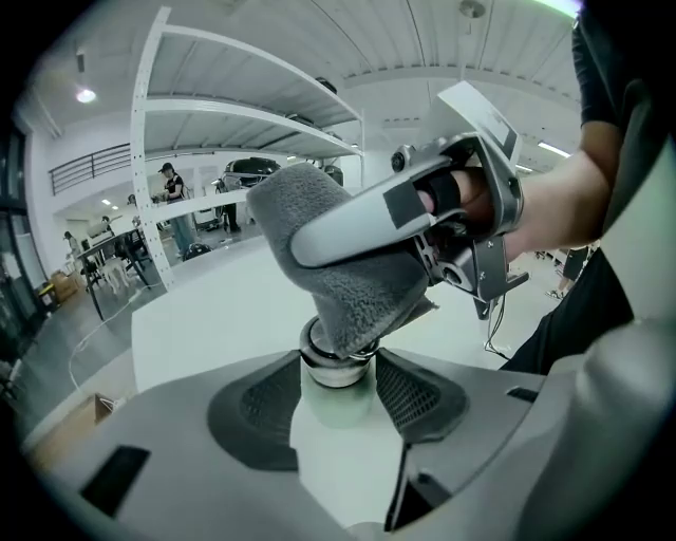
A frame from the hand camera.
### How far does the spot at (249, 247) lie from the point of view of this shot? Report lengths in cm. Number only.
109.1

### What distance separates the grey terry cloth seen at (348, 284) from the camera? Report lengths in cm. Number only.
11.2

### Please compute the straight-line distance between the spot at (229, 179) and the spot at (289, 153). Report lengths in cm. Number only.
85.3

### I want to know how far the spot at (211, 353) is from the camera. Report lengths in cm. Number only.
22.2

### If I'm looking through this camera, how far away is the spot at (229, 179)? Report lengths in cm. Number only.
84.1

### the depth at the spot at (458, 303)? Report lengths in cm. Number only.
31.3

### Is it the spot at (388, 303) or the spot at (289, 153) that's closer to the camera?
spot at (388, 303)

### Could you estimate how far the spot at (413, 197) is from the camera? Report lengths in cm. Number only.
9.0

